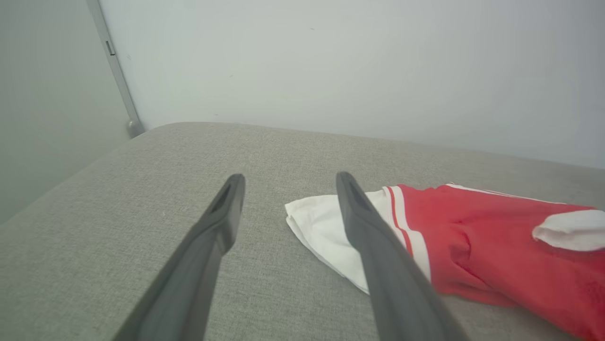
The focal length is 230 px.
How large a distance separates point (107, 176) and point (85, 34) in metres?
0.490

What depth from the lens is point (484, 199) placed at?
9.58 inches

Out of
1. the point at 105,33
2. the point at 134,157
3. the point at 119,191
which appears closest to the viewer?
the point at 119,191

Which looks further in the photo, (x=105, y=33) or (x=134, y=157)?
(x=105, y=33)

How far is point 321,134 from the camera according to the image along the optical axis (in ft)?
1.396

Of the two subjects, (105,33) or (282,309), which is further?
(105,33)

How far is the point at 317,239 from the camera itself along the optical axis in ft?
0.669

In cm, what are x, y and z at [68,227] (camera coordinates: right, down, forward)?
(-24.0, 6.7, 22.6)

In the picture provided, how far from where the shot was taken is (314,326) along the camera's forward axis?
0.526 ft

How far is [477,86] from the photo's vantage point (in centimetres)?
50.8

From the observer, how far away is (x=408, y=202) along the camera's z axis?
0.242 meters

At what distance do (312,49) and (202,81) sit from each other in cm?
31.3

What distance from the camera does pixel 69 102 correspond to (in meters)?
0.525

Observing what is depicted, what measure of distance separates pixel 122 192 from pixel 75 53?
504 mm

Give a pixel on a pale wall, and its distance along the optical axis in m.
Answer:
(331, 61), 0.540 m

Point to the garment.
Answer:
(481, 236)

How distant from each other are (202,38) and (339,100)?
1.216ft

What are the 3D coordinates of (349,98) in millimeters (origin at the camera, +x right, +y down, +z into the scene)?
(118, -159, 576)

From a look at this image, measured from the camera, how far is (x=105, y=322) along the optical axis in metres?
0.158
